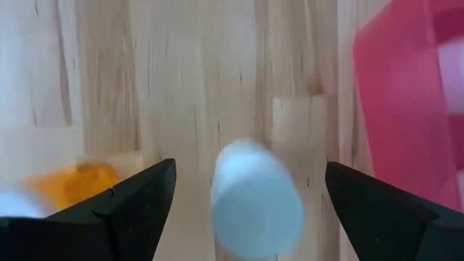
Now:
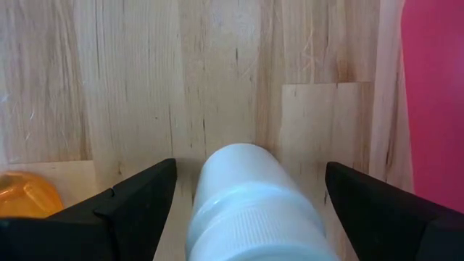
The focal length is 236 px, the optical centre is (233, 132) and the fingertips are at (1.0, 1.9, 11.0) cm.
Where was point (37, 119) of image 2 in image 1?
[107, 125]
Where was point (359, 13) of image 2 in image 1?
[324, 46]
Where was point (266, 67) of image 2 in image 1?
[261, 83]
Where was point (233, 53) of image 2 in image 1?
[238, 75]
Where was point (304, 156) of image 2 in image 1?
[290, 148]
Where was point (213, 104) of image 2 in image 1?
[225, 111]
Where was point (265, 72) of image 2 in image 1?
[261, 87]
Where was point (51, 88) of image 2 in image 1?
[117, 105]
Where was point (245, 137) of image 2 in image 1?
[247, 134]
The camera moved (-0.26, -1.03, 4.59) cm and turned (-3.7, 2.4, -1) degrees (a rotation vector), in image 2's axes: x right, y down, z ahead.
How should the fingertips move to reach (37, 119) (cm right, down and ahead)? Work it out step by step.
In image 1: (107, 125)
Lens distortion: small
Without the rotation = (107, 125) rotated by (3.7, -2.4, 1) degrees = (94, 107)
Parallax in x = 94 − 37 = 57 px
Pixels from centre = 94 − 233 = -139 px
Depth = (focal length × move right − pixels from centre × move ahead) / parallax = (236 × (-0.26) − (-139) × 4.59) / 57 = (-61.36 − (-638.01)) / 57 = 576.65 / 57 = 10.1 cm
Right of the camera = (x − centre x) × depth / focal length = (37 − 233) × 10.1 / 236 = -8.4 cm
Down from the camera = (y − centre y) × depth / focal length = (119 − 132) × 10.1 / 236 = -0.6 cm
Offset = (right, down, depth) − fingertips = (-8.4, -0.6, 10.1) − (1.0, 1.9, 11.0) = (-9.4, -2.5, -0.9) cm
Would the fingertips close on that exact spot? no
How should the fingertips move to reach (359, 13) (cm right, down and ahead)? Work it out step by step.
In image 1: (324, 46)
Lens distortion: small
Without the rotation = (324, 46) rotated by (3.7, -2.4, 1) degrees = (317, 31)
Parallax in x = 317 − 359 = -42 px
Pixels from centre = 317 − 233 = 84 px
Depth = (focal length × move right − pixels from centre × move ahead) / parallax = (236 × (-0.26) − 84 × 4.59) / (-42) = (-61.36 − 385.56) / (-42) = -446.92 / (-42) = 10.6 cm
Right of the camera ≈ 5.8 cm
Down from the camera ≈ -5.4 cm
Offset = (right, down, depth) − fingertips = (5.8, -5.4, 10.6) − (1.0, 1.9, 11.0) = (4.8, -7.3, -0.4) cm
Would the fingertips close on that exact spot? no
